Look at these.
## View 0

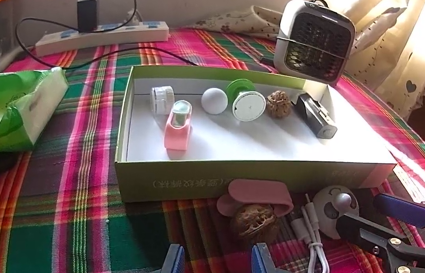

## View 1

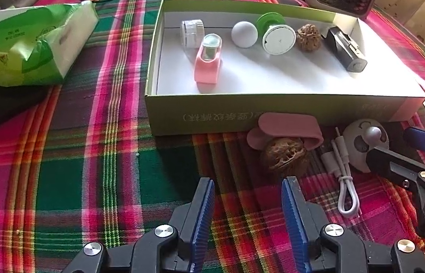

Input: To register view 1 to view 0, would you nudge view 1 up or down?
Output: down
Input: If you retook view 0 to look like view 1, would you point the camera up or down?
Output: down
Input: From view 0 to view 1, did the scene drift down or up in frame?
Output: up
